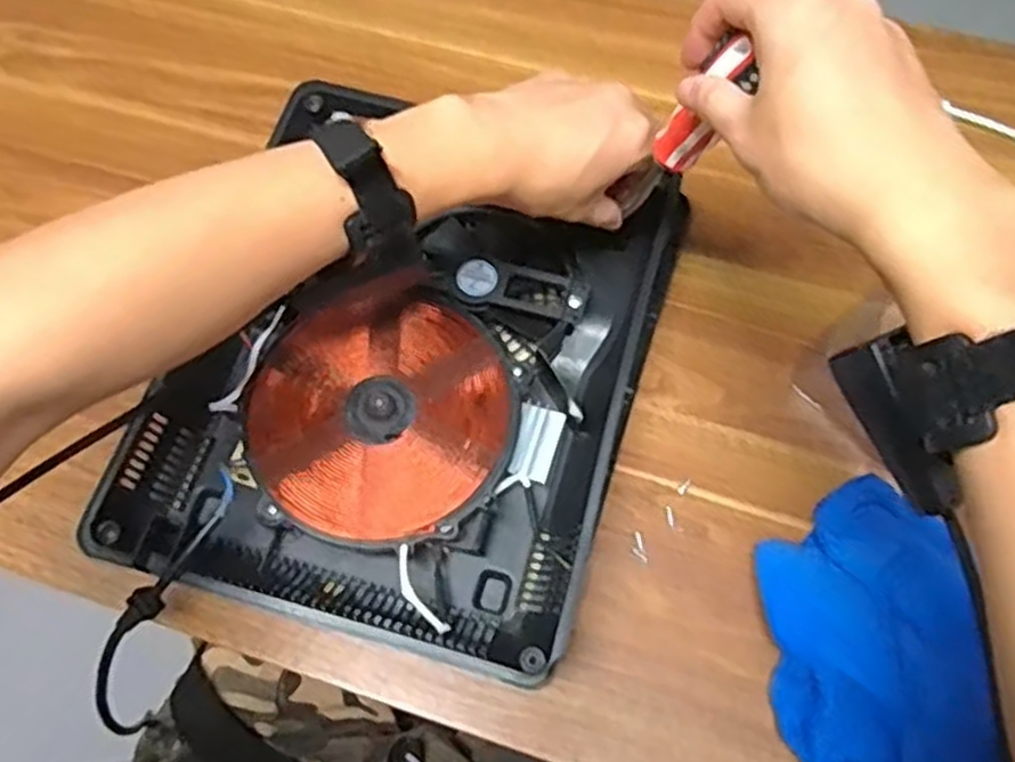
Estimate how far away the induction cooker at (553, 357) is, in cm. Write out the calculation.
Endpoints: (668, 176), (515, 686)
Actual size ≈ 33.1 cm
Size in the image = √((668 − 515)² + (686 − 176)²) = 532 px
Focal length ≈ 840 px
Depth = focal length × actual size / size in the image = 840 × 33.1 / 532 = 52.3 cm
